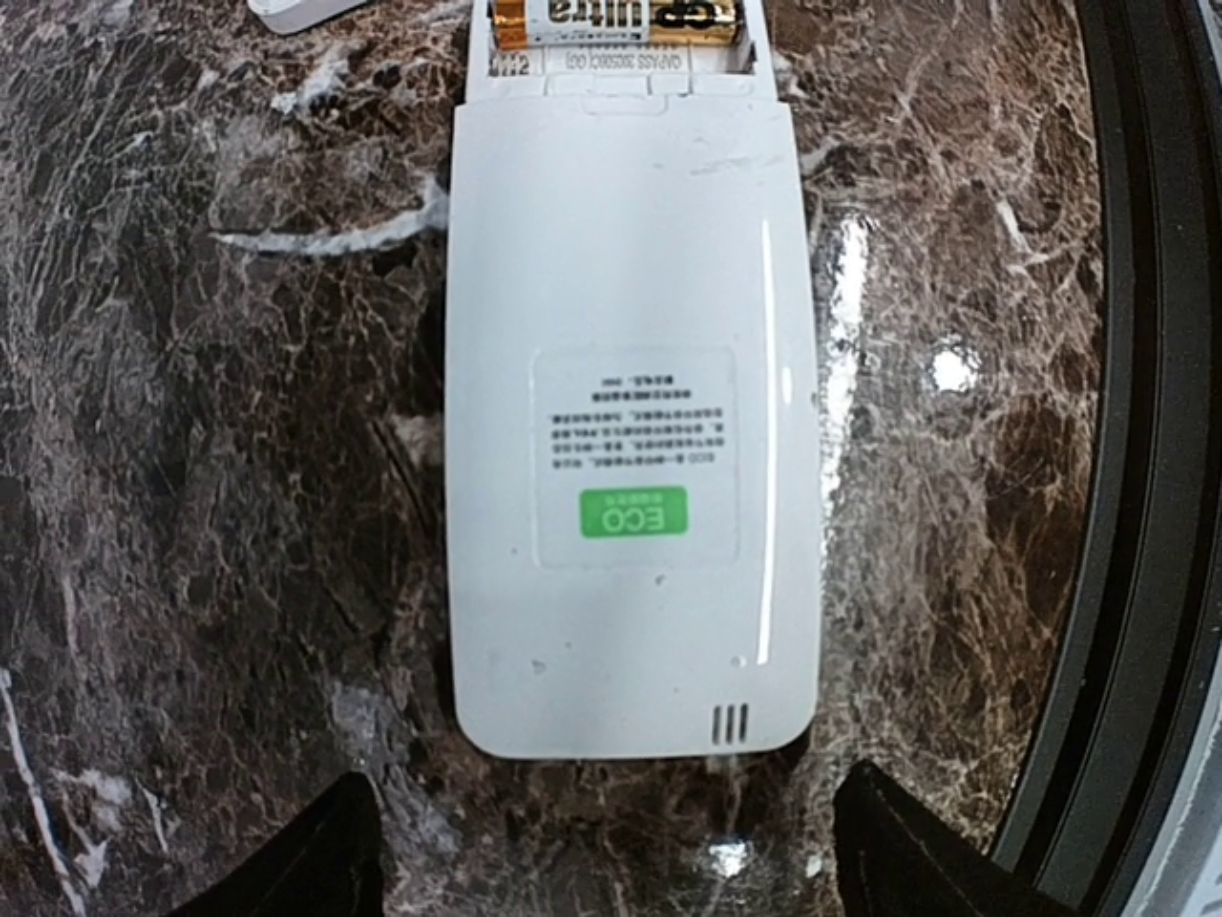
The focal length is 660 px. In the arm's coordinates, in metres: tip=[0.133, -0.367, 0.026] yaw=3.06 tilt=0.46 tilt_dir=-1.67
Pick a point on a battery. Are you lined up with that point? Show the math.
Battery: pixel (524, 23)
Going straight down, the gripper lands at: (609, 771)
Offset right in the image ≈ -0.013 m
Offset up in the image ≈ 0.130 m
Image right, in the arm's axes = (cos(yaw), sin(yaw)) = (cos(3.06), sin(3.06)) = (-0.997, 0.082)
Image up, in the arm's axes = (-sin(yaw), cos(yaw)) = (-0.082, -0.997)
Move = offset right × image right + offset up × image up = -0.013 × (-0.997, 0.082) + 0.130 × (-0.082, -0.997) = (0.002, -0.131) m
Goal = tip + move = (0.133, -0.367) + (0.002, -0.131) = (0.135, -0.498) m
Length of the move = √(0.002² + (-0.131)²) = 0.131 m
Lined up (within 0.02 m)? 0.131 ≥ 0.02, so no
